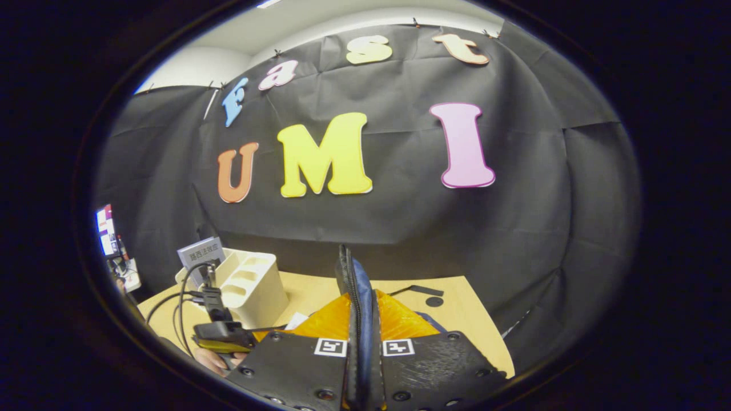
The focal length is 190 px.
point (410, 212) z distance from camera	54cm
point (290, 153) z distance from camera	62cm
point (365, 141) z distance from camera	54cm
point (271, 298) z distance from camera	41cm
point (329, 173) z distance from camera	59cm
point (229, 166) z distance from camera	71cm
point (349, 170) depth (from camera)	57cm
3D distance between point (410, 212) and point (290, 153)	48cm
